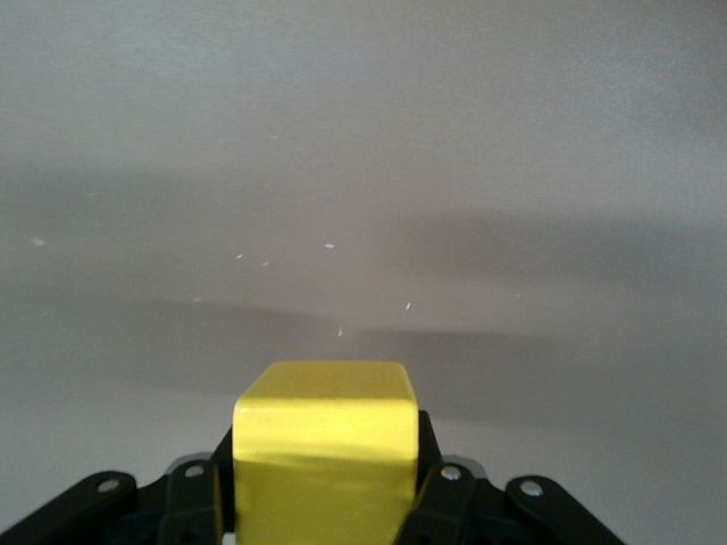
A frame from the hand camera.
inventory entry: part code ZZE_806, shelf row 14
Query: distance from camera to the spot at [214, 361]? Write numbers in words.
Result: Ten inches.
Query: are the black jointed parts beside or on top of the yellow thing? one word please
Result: beside
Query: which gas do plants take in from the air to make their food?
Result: plants take in carbon dioxide.
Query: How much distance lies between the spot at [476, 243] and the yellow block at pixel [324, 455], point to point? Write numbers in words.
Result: Five inches.
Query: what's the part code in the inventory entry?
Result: the part code is ZZE_806.
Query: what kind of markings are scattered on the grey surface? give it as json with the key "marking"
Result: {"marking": "small white specks"}
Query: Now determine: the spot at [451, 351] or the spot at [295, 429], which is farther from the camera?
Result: The spot at [451, 351].
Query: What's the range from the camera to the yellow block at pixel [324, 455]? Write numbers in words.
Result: Five inches.
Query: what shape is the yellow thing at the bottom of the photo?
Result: it's boxy with rounded edges.
